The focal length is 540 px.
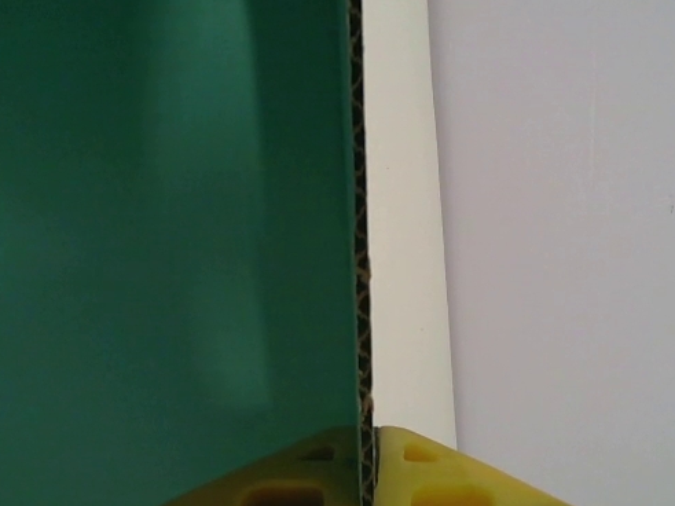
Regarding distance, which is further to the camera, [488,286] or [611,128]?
[488,286]

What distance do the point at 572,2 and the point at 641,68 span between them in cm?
6.5

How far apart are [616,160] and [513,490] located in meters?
0.371

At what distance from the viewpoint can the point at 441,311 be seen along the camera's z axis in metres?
0.460

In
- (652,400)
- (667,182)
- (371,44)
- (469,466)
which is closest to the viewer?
(469,466)

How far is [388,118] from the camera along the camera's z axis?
342mm

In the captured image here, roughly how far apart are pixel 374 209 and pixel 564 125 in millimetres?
172

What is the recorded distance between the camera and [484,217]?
17.41 inches

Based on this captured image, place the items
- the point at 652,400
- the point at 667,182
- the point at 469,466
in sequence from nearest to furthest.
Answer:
the point at 469,466, the point at 667,182, the point at 652,400

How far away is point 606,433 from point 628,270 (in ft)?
0.517

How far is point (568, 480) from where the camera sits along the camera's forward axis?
49.3cm

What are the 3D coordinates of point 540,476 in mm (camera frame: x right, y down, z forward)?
(198, 218, 507)

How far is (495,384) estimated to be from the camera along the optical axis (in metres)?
0.495

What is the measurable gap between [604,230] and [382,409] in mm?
217

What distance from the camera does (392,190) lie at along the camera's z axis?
1.150 feet

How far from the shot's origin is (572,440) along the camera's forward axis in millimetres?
476

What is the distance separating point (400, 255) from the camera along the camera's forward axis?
0.370 metres

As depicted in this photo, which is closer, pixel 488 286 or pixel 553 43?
pixel 553 43

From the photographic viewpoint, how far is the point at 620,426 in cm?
44.7

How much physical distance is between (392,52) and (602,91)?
0.506ft

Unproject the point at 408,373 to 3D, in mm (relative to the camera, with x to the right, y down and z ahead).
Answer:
(53, 89, 392)

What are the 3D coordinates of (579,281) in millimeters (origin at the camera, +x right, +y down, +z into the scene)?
(195, 23, 421)

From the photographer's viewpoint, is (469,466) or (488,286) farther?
(488,286)
